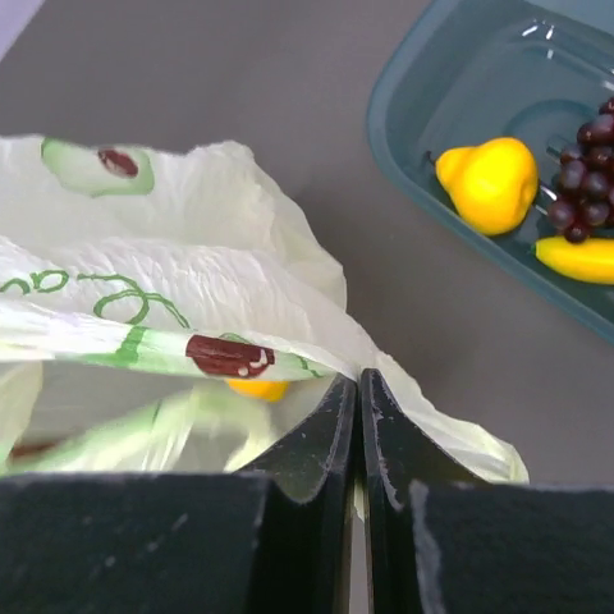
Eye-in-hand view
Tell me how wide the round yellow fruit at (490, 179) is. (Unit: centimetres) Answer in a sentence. The round yellow fruit at (490, 179) measures 6.9 centimetres across.
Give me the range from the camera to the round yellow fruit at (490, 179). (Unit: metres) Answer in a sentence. Seen from the camera, the round yellow fruit at (490, 179) lies at a depth of 0.377 metres.
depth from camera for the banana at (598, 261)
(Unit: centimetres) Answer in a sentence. Along the camera's viewing axis, the banana at (598, 261) is 38.5 centimetres out.
